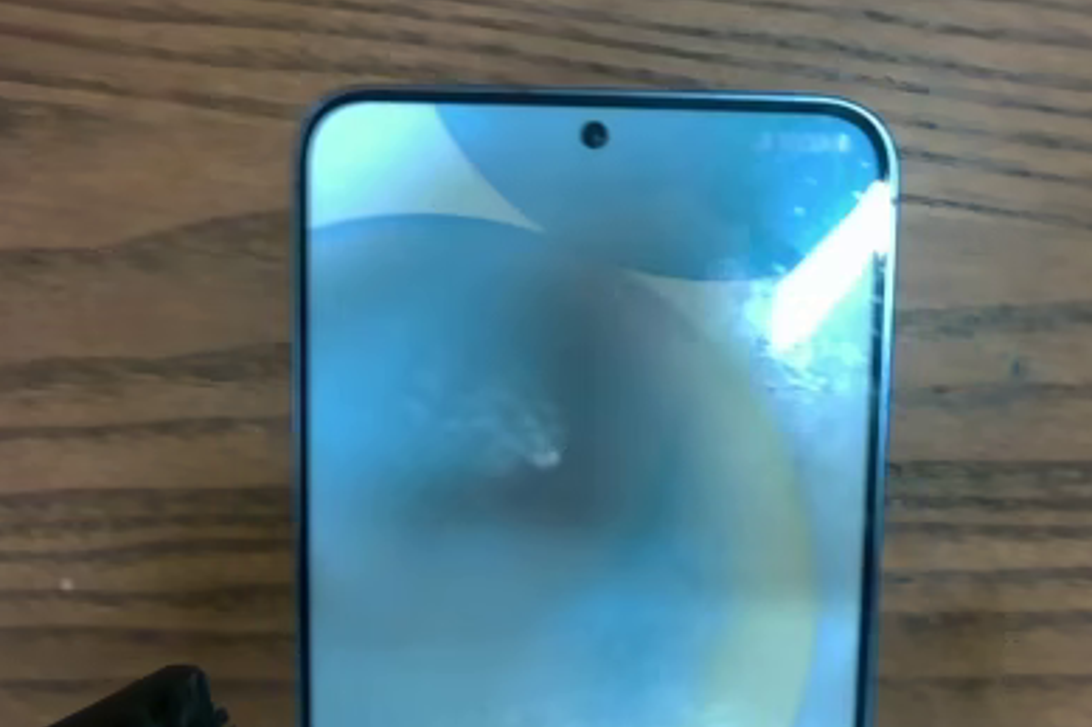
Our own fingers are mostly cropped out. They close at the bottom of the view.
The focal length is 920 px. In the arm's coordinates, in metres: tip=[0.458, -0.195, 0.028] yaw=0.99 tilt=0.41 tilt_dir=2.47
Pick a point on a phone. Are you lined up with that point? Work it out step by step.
Phone: at (590, 512)
Going straight down, the gripper lands at: (648, 652)
Error right in the picture ≈ -0.007 m
Error up in the picture ≈ 0.018 m
Picture right, in the arm's axes = (cos(yaw), sin(yaw)) = (cos(0.99), sin(0.99)) = (0.549, 0.836)
Picture up, in the arm's axes = (-sin(yaw), cos(yaw)) = (-0.836, 0.549)
Move = error right * picture right + error up * picture up = -0.007 * (0.549, 0.836) + 0.018 * (-0.836, 0.549) = (-0.019, 0.004) m
Target = tip + move = (0.458, -0.195) + (-0.019, 0.004) = (0.439, -0.191) m
Length of the move = sqrt((-0.019)^2 + 0.004^2) = 0.019 m
Lined up (within 0.02 m)? 0.019 < 0.02, so yes
